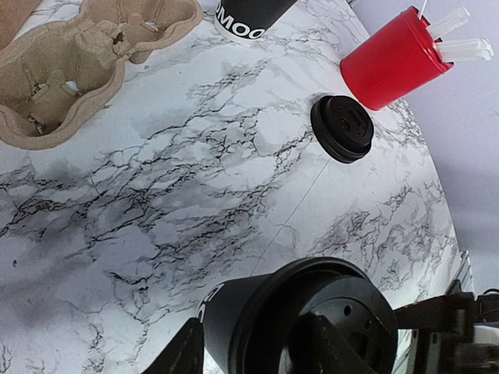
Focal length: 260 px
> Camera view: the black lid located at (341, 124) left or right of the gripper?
right
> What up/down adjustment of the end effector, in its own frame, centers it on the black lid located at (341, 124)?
up 3.9 cm
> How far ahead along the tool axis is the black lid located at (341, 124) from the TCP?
approximately 23.0 cm
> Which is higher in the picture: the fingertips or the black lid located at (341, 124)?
the black lid located at (341, 124)
